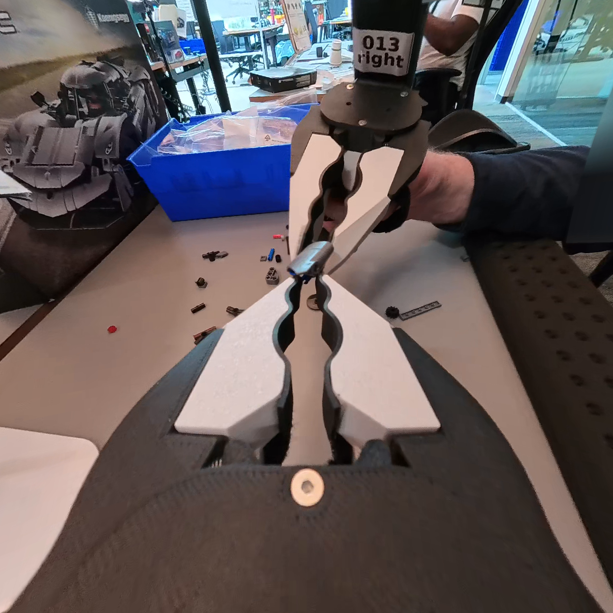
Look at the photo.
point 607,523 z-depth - 151 mm
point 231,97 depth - 3982 mm
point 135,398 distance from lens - 239 mm
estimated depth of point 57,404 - 241 mm
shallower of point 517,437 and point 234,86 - point 517,437
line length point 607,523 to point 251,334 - 232 mm
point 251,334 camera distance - 92 mm
